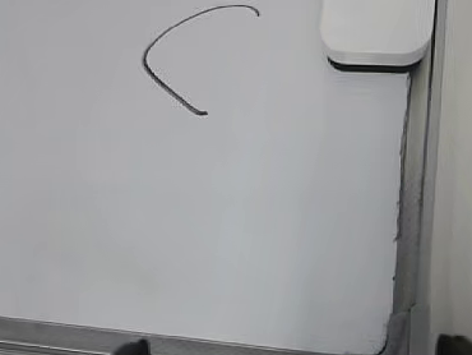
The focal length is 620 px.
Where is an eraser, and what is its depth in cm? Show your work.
Position in the image: (376, 14)
Edges: (321, 14), (433, 16)
Size in pixels = √((433 - 321)² + (16 - 14)²) = 112 px
True size ≈ 6.6 cm
Depth = focal length × true size / size in pixels = 620 × 6.6 / 112 = 36.5 cm
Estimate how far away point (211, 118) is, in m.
0.364
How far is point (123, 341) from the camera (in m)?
0.323
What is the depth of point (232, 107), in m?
0.365
